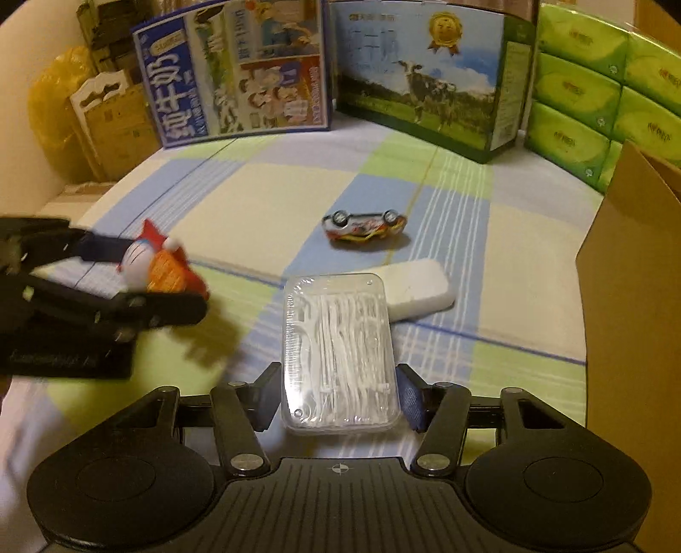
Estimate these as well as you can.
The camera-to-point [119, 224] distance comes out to 30.6 cm.
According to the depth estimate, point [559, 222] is 27.1 cm from the camera.
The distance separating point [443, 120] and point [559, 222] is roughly 19.1 cm.
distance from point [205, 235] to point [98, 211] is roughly 22.2 cm
